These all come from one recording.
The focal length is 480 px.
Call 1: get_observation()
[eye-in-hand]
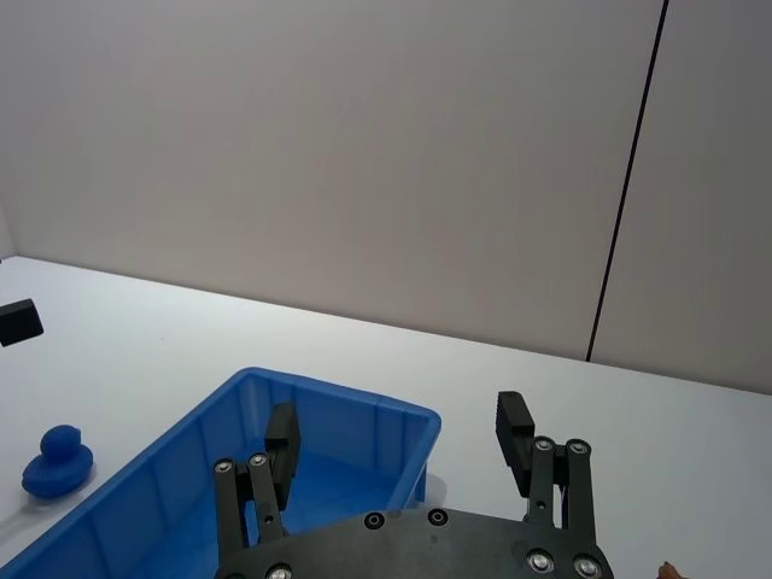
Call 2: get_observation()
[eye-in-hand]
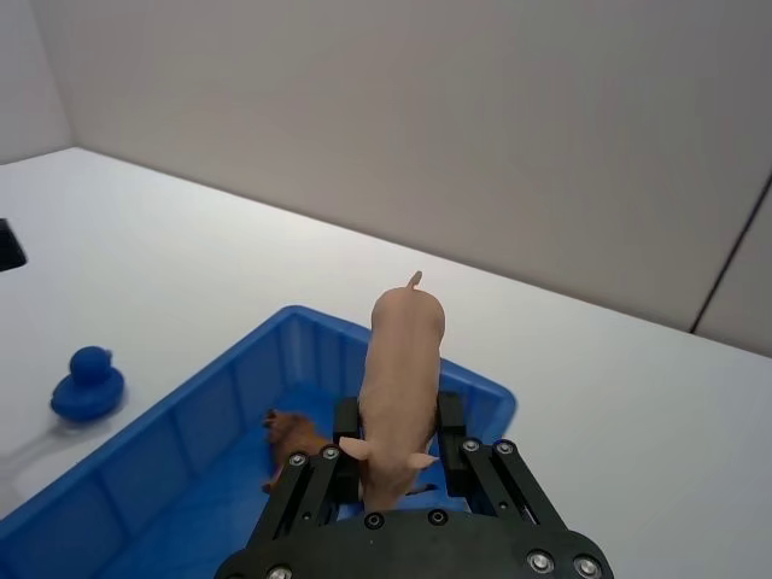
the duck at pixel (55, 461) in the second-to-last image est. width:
0.04 m
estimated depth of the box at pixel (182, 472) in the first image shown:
0.34 m
